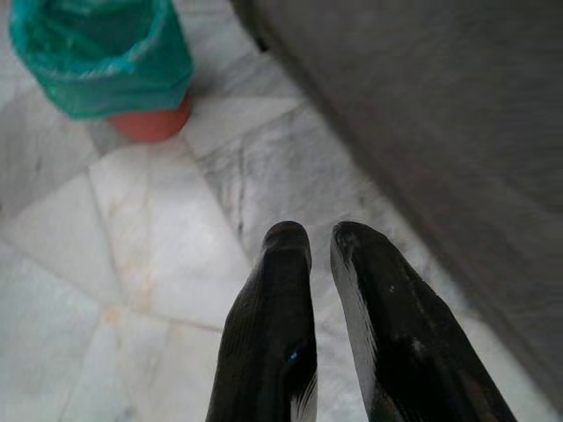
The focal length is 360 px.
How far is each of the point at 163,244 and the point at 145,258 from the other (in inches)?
1.76

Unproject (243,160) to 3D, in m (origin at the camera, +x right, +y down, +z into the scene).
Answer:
(-0.090, -0.106, 0.815)

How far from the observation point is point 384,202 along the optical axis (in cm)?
74.7

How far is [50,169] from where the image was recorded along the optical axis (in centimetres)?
85.4

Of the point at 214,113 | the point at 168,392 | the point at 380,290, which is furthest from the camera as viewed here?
the point at 214,113

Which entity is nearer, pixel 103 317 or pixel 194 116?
pixel 103 317

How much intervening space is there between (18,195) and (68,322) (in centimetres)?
34.9

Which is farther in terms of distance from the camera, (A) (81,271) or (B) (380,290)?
(A) (81,271)

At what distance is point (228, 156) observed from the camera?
82.2cm

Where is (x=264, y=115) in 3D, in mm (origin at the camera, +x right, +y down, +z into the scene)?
(-44, -220, 855)

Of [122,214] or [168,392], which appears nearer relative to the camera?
[168,392]

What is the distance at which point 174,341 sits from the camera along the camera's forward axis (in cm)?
67.2

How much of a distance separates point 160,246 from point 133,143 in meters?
0.282

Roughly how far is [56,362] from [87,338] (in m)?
0.069

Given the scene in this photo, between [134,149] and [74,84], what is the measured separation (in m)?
0.284

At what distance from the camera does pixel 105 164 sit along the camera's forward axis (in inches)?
33.30

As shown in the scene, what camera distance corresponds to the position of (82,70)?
0.568 meters

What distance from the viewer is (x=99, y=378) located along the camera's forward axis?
0.663 metres

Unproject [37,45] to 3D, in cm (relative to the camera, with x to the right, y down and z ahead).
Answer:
(-42.0, -27.6, 60.4)

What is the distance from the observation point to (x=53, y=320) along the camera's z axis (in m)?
0.714

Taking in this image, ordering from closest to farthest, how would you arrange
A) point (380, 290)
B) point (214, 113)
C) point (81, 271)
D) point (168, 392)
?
point (380, 290) < point (168, 392) < point (81, 271) < point (214, 113)

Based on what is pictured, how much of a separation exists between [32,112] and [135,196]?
403mm

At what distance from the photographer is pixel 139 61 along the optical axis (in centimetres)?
57.8
